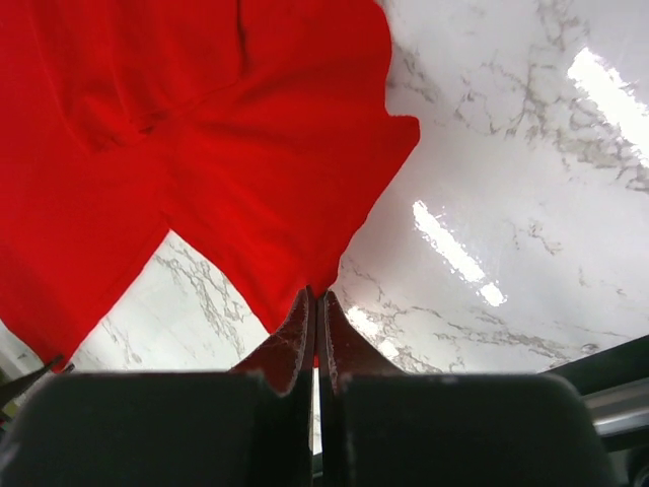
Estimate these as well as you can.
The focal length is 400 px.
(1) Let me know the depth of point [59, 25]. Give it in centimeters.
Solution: about 23.8 cm
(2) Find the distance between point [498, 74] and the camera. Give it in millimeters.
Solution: about 163 mm
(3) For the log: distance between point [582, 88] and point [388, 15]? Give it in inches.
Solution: about 3.3 in
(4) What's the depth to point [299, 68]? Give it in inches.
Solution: about 7.5 in
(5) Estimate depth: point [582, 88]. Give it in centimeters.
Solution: about 15.4 cm
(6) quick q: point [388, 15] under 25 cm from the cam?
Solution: yes
